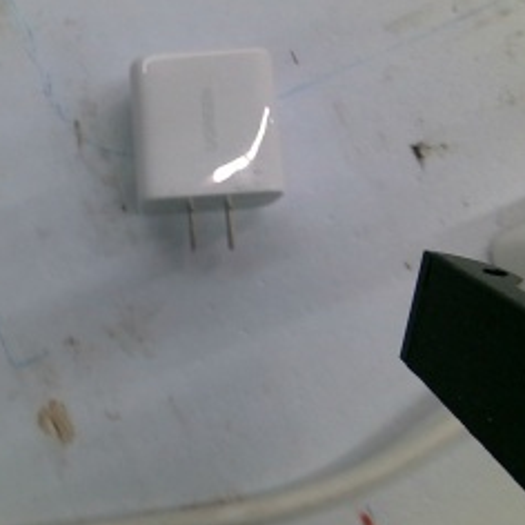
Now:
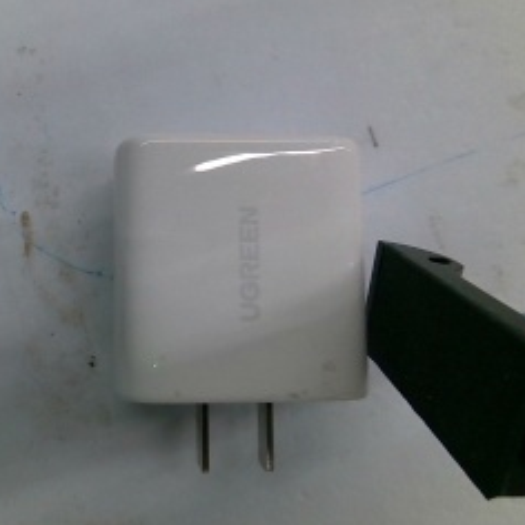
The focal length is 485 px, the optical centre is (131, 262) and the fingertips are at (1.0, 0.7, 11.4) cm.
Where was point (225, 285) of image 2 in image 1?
[196, 131]
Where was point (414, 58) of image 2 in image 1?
[318, 5]
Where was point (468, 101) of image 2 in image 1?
[355, 29]
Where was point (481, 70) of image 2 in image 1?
[363, 9]
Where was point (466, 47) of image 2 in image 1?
out of view
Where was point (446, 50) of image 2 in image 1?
out of view
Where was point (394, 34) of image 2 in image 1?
out of view
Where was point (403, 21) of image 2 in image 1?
out of view
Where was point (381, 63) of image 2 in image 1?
[296, 10]
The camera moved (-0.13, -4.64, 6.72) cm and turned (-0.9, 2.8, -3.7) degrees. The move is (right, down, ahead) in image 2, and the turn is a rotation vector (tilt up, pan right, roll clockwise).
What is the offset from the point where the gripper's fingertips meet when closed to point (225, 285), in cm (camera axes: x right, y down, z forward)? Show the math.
Same point in image 1: (196, 131)
Lens distortion: small
With the camera's turn undone = (196, 131) rotated by (0.9, -2.8, 3.7) degrees = (181, 127)
Shift in y = 127 − 285 = -158 px
Pixels from centre = 127 − 262 = -135 px
Depth = (focal length × move down − pixels from centre × move ahead) / shift = (485 × (-4.64) − (-135) × 6.72) / (-158) = (-2250.4 − (-907.2)) / (-158) = -1343.2 / (-158) = 8.5 cm
Right of the camera = (x − centre x) × depth / focal length = (225 − 131) × 8.5 / 485 = 1.6 cm
Down from the camera = (y − centre y) × depth / focal length = (285 − 262) × 8.5 / 485 = 0.4 cm
Offset = (right, down, depth) − fingertips = (1.6, 0.4, 8.5) − (1.0, 0.7, 11.4) = (0.6, -0.3, -2.9) cm
Between the fingers? maybe
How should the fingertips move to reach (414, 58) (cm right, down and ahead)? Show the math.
Same point in image 1: (318, 5)
Lens distortion: small
With the camera's turn undone = (318, 5) rotated by (0.9, -2.8, 3.7) degrees = (309, 12)
Shift in x = 309 − 414 = -105 px
Pixels from centre = 309 − 131 = 178 px
Depth = (focal length × move right − pixels from centre × move ahead) / shift = (485 × (-0.13) − 178 × 6.72) / (-105) = (-63.05 − 1196.16) / (-105) = -1259.21 / (-105) = 12.0 cm
Right of the camera = (x − centre x) × depth / focal length = (414 − 131) × 12.0 / 485 = 7.0 cm
Down from the camera = (y − centre y) × depth / focal length = (58 − 262) × 12.0 / 485 = -5.0 cm
Offset = (right, down, depth) − fingertips = (7.0, -5.0, 12.0) − (1.0, 0.7, 11.4) = (6.0, -5.7, 0.6) cm
Between the fingers? no
